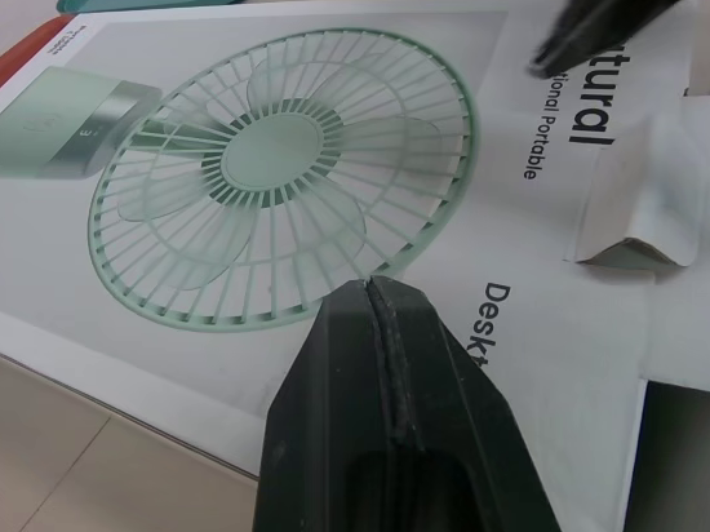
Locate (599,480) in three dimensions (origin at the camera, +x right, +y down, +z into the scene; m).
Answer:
(0.038, 0.033, 0.080)

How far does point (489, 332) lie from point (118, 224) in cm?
10.2

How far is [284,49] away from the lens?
0.164 m

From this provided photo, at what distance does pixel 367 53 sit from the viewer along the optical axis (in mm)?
151

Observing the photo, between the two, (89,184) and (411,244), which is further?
(89,184)

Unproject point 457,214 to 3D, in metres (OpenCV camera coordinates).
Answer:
(0.023, -0.011, 0.112)

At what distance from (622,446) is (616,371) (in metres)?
0.013

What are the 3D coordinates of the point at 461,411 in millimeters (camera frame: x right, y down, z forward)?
(13, 18, 64)

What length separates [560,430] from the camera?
0.085 m

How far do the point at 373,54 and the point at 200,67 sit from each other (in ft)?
0.204

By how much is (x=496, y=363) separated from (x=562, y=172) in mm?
46

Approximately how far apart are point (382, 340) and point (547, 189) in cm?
5.6

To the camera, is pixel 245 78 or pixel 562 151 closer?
pixel 562 151

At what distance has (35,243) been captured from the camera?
5.66 inches

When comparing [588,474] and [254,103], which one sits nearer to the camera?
[588,474]

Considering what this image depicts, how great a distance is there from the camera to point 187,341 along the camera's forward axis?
11.0 cm

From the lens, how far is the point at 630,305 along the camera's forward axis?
93 millimetres

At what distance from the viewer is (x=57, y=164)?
16.4 centimetres

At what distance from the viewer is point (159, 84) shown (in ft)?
0.570

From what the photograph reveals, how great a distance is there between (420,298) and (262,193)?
0.056 metres

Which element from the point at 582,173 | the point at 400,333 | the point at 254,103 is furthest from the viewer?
the point at 254,103

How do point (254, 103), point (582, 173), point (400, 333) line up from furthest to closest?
1. point (254, 103)
2. point (582, 173)
3. point (400, 333)

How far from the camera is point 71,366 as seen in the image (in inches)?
4.53
